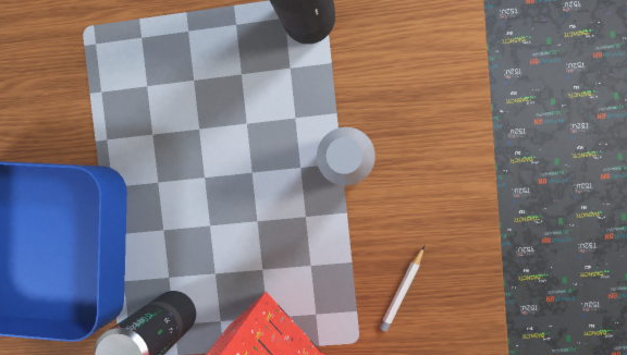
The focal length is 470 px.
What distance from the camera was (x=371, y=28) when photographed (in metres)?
0.524

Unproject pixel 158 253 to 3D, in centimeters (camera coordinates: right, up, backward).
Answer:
(-18.4, -9.0, -55.3)

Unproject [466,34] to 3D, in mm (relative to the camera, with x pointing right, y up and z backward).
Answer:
(167, 156, -515)

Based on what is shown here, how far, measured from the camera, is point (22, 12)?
561mm

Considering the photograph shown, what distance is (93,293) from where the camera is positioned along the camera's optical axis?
558mm

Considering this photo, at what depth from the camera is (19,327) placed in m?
0.535

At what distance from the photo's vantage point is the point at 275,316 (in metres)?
0.507

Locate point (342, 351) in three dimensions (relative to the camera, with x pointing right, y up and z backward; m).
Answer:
(0.033, -0.200, -0.537)

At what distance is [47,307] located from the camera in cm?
56.4

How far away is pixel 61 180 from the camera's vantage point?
1.830 ft

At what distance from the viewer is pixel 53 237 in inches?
22.08

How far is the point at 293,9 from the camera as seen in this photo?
0.410 m
